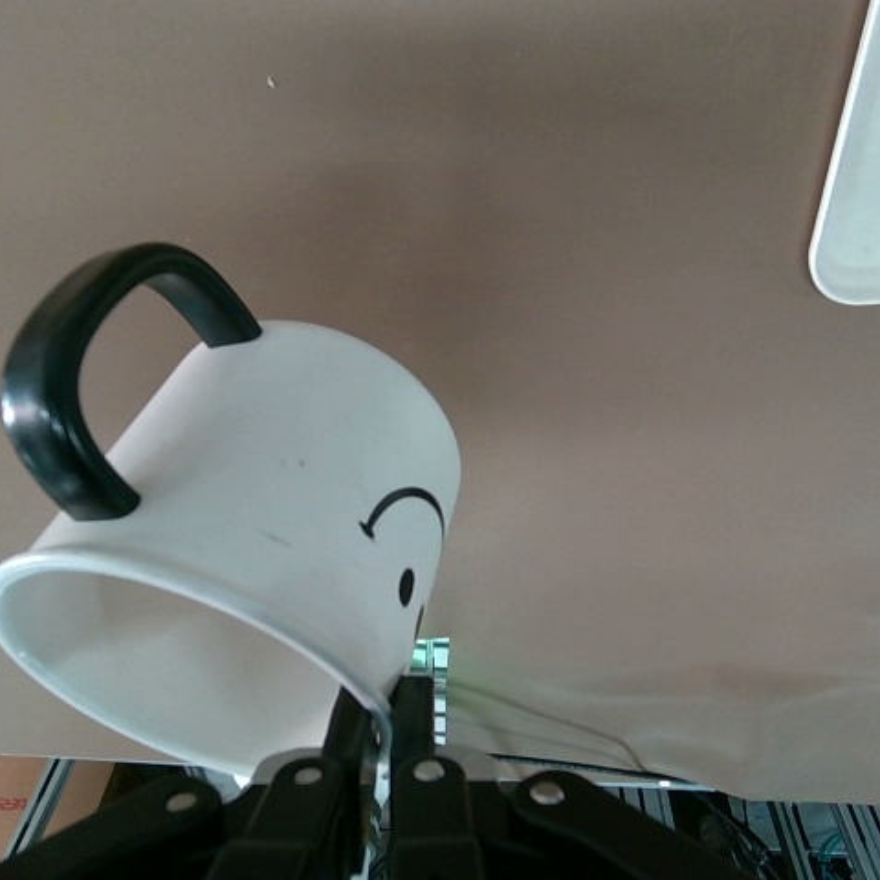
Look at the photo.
1. So how far away from us is the mug @ (233,569) in this picture? Roughly is fine.
126 millimeters
2. What does the mug @ (233,569) measure across? Roughly is fine.
92 millimeters
